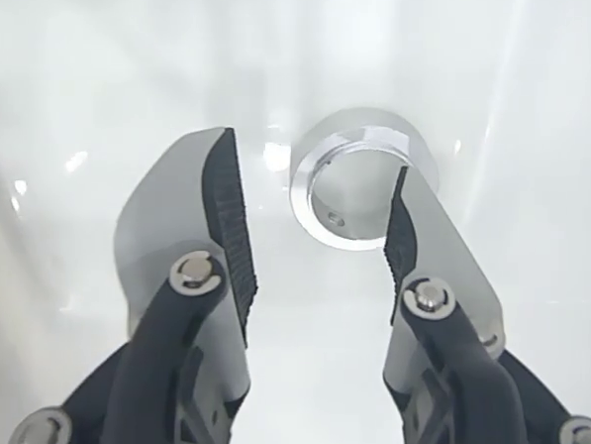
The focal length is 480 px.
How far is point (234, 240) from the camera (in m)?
0.107
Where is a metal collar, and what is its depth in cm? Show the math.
Location: (357, 131)
Edges: (305, 228), (410, 122)
Size in pixels = sqrt((410 - 305)**2 + (228 - 122)**2) = 149 px
True size ~ 5.0 cm
Depth = focal length * true size / size in pixels = 480 * 5.0 / 149 = 16.1 cm
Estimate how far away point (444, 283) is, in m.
0.093
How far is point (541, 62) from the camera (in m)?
0.151
